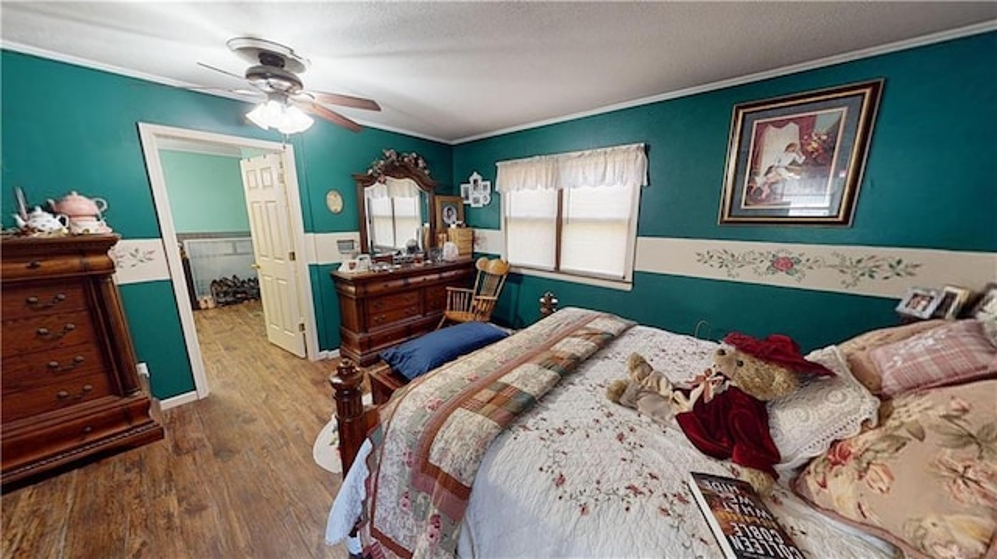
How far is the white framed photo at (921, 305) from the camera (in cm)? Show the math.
Edge pixels: (899, 303), (940, 302)
Real span ≈ 22.3 cm
Apparent span = √((940 - 899)² + (303 - 302)²) = 41 px
Focal length ≈ 320 px
Depth = focal length · real span / apparent span = 320 · 22.3 / 41 = 174.0 cm
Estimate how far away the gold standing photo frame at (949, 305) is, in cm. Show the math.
Edge pixels: (958, 286), (946, 320)
Real span ≈ 18.1 cm
Apparent span = √((958 - 946)² + (320 - 286)²) = 36 px
Depth = focal length · real span / apparent span = 320 · 18.1 / 36 = 160.9 cm
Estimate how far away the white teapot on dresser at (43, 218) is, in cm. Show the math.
Edge pixels: (12, 217), (66, 220)
Real span ≈ 29.0 cm
Apparent span = √((66 - 12)² + (220 - 217)²) = 54 px
Depth = focal length · real span / apparent span = 320 · 29.0 / 54 = 171.9 cm
